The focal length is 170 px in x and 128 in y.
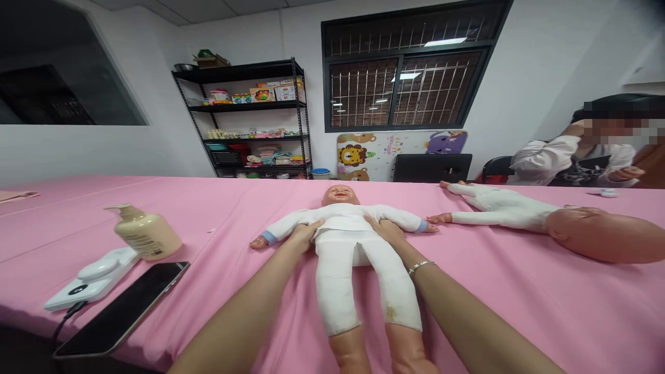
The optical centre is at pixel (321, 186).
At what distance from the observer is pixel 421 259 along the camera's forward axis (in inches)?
11.82

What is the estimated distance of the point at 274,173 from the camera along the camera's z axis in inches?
95.82

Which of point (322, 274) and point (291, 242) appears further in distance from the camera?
point (291, 242)

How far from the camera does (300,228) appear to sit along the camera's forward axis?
15.36 inches

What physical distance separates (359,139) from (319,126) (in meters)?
0.57

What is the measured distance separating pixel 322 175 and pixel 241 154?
128.5 cm

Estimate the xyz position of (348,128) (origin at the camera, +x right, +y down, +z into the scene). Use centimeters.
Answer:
(34.9, -99.9, 215.9)

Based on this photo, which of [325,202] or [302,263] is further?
[325,202]

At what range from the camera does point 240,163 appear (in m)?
2.47

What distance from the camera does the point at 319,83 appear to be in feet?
6.35

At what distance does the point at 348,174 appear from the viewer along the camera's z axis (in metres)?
2.38

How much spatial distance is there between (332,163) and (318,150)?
0.999 ft

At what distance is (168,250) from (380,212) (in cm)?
53.0

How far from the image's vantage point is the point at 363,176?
7.924 feet

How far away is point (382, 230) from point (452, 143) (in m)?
2.63

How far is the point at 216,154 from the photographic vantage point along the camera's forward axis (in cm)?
247.3

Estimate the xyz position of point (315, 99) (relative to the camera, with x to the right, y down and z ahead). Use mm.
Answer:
(-71, -1411, 2027)

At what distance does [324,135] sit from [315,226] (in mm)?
2068

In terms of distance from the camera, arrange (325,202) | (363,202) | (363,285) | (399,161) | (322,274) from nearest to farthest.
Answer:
(322,274) → (363,285) → (325,202) → (363,202) → (399,161)

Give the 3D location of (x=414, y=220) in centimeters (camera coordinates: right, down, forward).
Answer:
(23.9, 11.7, 42.5)

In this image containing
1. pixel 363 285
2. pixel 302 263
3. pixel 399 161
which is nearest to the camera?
pixel 363 285

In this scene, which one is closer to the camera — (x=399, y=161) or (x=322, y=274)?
(x=322, y=274)

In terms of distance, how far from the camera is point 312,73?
1.90 m
